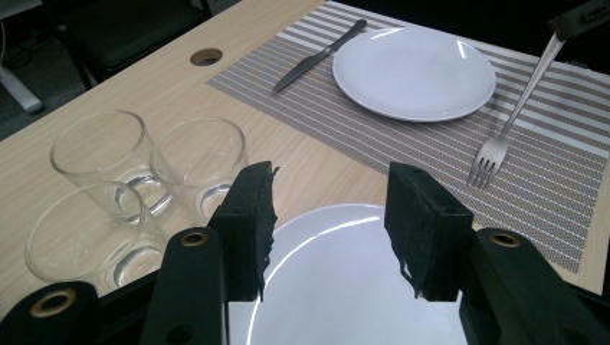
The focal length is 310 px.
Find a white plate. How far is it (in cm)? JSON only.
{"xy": [412, 74], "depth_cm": 41.5}
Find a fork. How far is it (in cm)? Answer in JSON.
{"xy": [494, 148], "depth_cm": 33.5}
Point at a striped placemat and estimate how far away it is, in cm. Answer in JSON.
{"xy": [537, 203], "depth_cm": 29.3}
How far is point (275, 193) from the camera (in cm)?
31.4
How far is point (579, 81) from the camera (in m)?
0.400
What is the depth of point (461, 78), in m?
0.401
